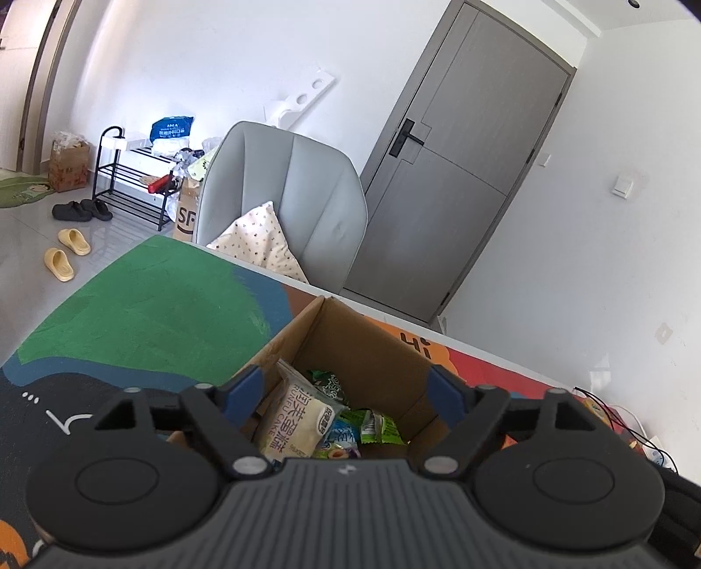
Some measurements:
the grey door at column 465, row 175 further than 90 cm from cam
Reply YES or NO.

YES

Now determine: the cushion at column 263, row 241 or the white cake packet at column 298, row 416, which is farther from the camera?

the cushion

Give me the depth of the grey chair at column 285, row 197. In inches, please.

32.5 in

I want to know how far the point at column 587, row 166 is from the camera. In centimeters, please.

111.2 cm

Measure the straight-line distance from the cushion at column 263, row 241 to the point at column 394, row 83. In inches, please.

50.9 in

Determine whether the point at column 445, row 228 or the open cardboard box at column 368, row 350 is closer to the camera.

the open cardboard box at column 368, row 350

